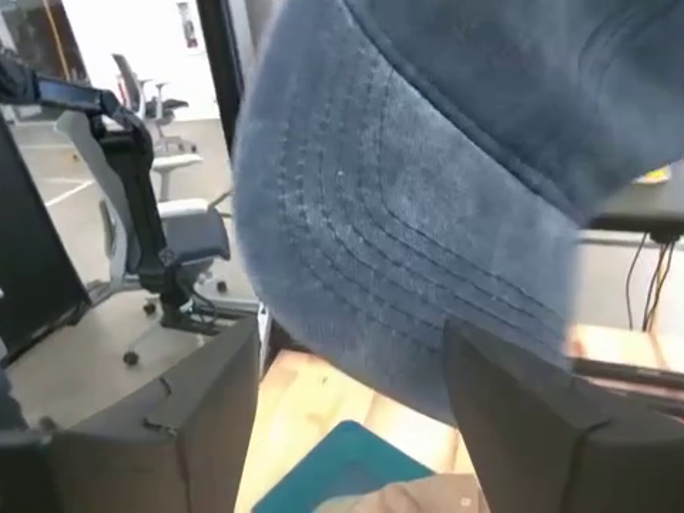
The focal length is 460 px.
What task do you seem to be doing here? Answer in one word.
Sorting
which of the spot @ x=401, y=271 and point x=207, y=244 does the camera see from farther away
Point x=207, y=244.
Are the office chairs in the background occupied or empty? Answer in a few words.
They are empty.
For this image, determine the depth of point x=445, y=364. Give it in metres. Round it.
0.1 m.
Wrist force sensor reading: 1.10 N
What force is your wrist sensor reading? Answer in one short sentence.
My wrist force sensor reads 1.10 N.
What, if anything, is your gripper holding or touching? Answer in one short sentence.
My gripper is holding a blue cap.
